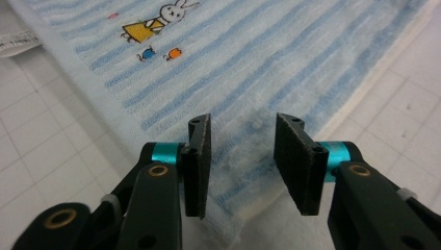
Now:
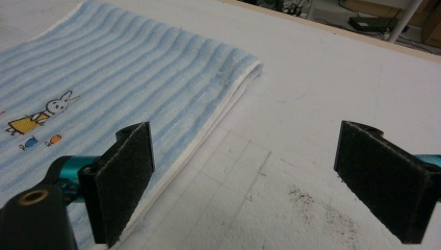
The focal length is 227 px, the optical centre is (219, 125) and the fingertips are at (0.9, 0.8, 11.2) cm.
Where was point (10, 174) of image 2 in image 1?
[131, 88]
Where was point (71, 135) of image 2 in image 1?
[193, 51]
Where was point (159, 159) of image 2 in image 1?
[315, 104]
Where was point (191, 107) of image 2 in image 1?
[352, 35]
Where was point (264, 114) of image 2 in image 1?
out of view
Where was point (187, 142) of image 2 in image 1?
[354, 84]
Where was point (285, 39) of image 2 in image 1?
out of view
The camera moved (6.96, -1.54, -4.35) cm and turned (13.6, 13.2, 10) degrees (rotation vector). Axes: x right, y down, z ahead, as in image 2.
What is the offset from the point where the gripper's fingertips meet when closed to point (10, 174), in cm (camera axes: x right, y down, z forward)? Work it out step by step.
Same point in image 1: (131, 88)
Lens distortion: small
Without the rotation = (131, 88) rotated by (-13.6, -13.2, -10) degrees = (63, 164)
Shift in x = 63 - 10 = 53 px
Pixels from centre = 63 - 219 = -156 px
Depth = (focal length * move right - pixels from centre * move ahead) / shift = (227 * 6.96 - (-156) * (-4.35)) / 53 = (1579.92 - 678.6) / 53 = 901.32 / 53 = 17.0 cm
Right of the camera ≈ -15.8 cm
Down from the camera ≈ 3.7 cm
From the fingertips = (right, down, depth) - fingertips = (-15.8, 3.7, 17.0) - (0.9, 0.8, 11.2) = (-16.7, 2.9, 5.8) cm
Between the fingers? no
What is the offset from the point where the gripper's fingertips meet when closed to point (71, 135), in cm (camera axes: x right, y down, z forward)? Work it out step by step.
Same point in image 1: (193, 51)
Lens distortion: small
Without the rotation = (193, 51) rotated by (-13.6, -13.2, -10) degrees = (132, 115)
Shift in x = 132 - 71 = 61 px
Pixels from centre = 132 - 219 = -87 px
Depth = (focal length * move right - pixels from centre * move ahead) / shift = (227 * 6.96 - (-87) * (-4.35)) / 61 = (1579.92 - 378.45) / 61 = 1201.47 / 61 = 19.7 cm
Right of the camera ≈ -13.0 cm
Down from the camera ≈ 0.9 cm
From the fingertips = (right, down, depth) - fingertips = (-13.0, 0.9, 19.7) - (0.9, 0.8, 11.2) = (-13.9, 0.1, 8.5) cm
Between the fingers? no
